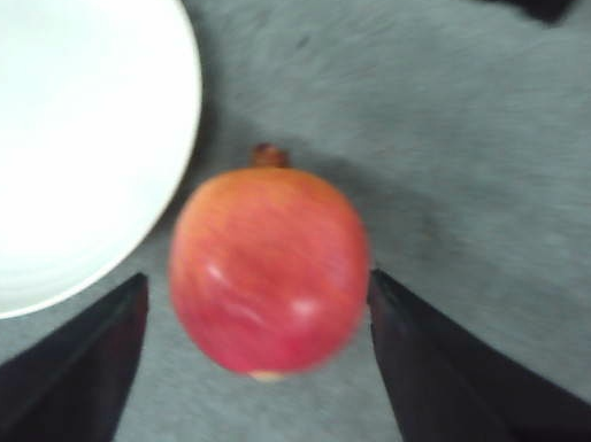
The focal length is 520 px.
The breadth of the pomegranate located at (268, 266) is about 7.5 cm.
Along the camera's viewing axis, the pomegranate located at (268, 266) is 17.2 cm out.
